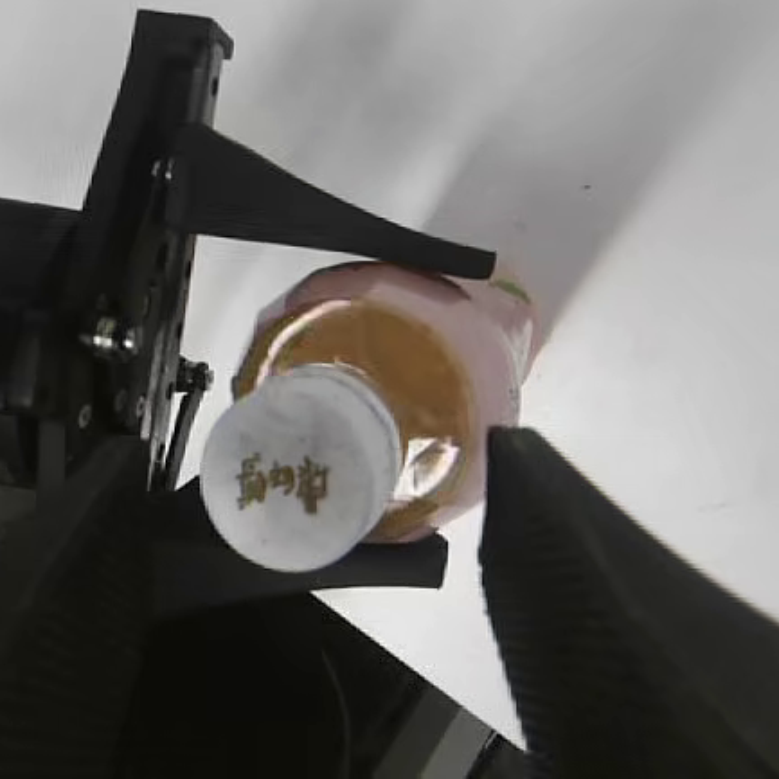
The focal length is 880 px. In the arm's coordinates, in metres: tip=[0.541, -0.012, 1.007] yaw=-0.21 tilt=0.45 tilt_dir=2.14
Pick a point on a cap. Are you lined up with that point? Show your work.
Cap: at (299, 486)
Going straight down, the gripper lands at: (345, 471)
Gap right in the image ≈ -0.007 m
Gap up in the image ≈ -0.004 m
Image right, in the arm's axes = (cos(yaw), sin(yaw)) = (cos(-0.21), sin(-0.21)) = (0.978, -0.208)
Image up, in the arm's axes = (-sin(yaw), cos(yaw)) = (0.208, 0.978)
Move = gap right × image right + gap up × image up = -0.007 × (0.978, -0.208) + (-0.004) × (0.208, 0.978) = (-0.008, -0.002) m
Goal = tip + move = (0.541, -0.012) + (-0.008, -0.002) = (0.533, -0.014) m
Distance to move = √((-0.008)² + (-0.002)²) = 0.008 m
Lined up (within 0.02 m)? 0.008 < 0.02, so yes
